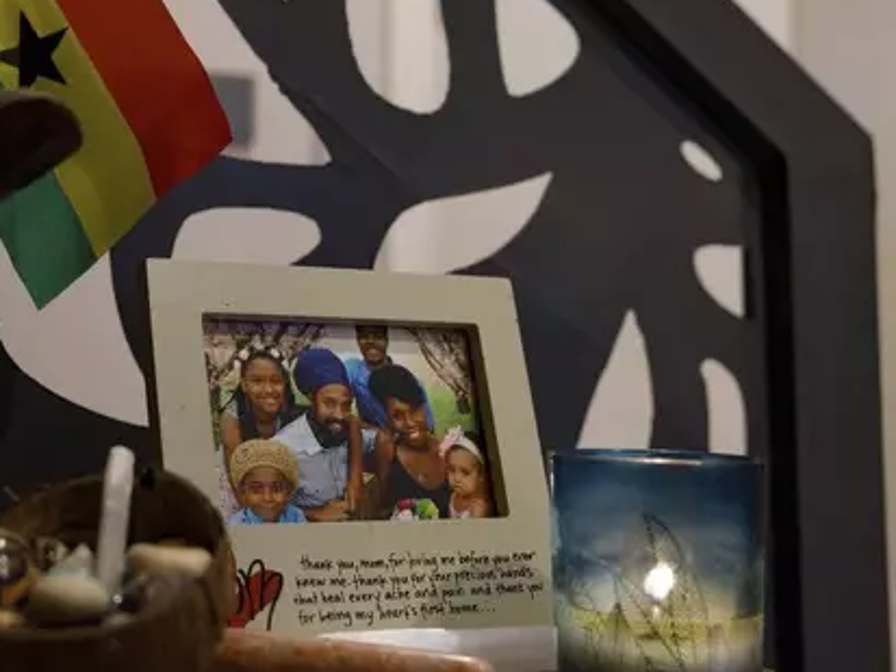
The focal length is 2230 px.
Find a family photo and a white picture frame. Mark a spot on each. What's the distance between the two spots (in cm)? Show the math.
Family photo: at (346, 423), depth ≈ 110.1 cm
White picture frame: at (365, 547), depth ≈ 108.0 cm
Offset across the image ≈ 5.9 cm
Depth offset = 110.1 − 108.0 = 2.1 cm
Straight-line distance = √(offset across the image² + depth offset²) = √(5.9² + 2.1²) = 6.3 cm
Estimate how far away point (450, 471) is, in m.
1.120
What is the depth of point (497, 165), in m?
1.239
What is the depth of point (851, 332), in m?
1.268
